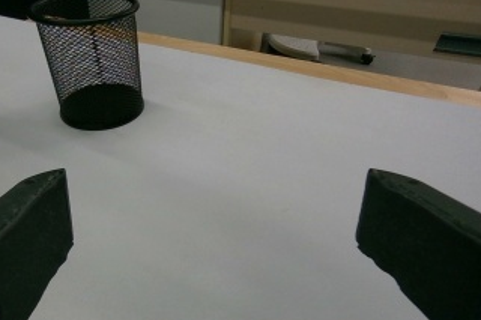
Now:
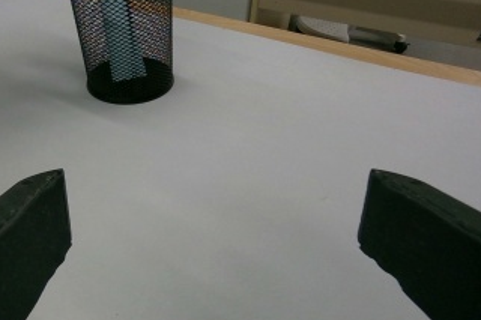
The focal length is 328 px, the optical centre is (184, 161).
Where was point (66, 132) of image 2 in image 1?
[40, 161]
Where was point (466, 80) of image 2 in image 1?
[417, 91]
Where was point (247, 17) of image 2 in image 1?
[220, 38]
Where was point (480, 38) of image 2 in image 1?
[436, 49]
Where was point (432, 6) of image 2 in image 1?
[390, 22]
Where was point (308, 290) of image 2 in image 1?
[273, 298]
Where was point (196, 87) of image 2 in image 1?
[166, 110]
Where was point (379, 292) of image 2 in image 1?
[338, 295]
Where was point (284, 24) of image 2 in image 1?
[256, 44]
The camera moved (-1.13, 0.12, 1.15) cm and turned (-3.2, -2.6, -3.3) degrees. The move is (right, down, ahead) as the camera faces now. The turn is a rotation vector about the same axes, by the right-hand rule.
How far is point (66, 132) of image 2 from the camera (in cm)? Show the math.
Match in image 1: (40, 161)
Lens distortion: small
Corrected for the turn = (40, 161) rotated by (3.2, 2.6, 3.3) degrees = (58, 135)
Disparity in x = 58 - 66 = -8 px, too small to triangulate
Depth: about 25.8 cm
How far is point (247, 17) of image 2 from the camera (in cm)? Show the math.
Match in image 1: (220, 38)
Lens distortion: small
Corrected for the turn = (220, 38) rotated by (3.2, 2.6, 3.3) degrees = (244, 19)
Disparity in x = 244 - 247 = -3 px, too small to triangulate
Depth: about 144.3 cm
